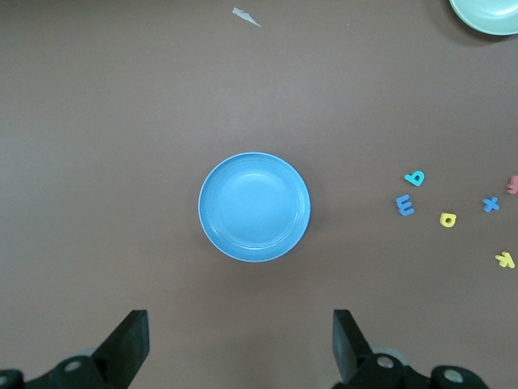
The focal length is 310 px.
From this photo, how wide is the blue plate near (x=254, y=207)? A rough figure will do. Say it as you would aloud. Twenty centimetres.
In this picture, how far from the camera is the blue plate near (x=254, y=207)? A rough figure will do. Say it as you would aloud. Fifty-seven centimetres.
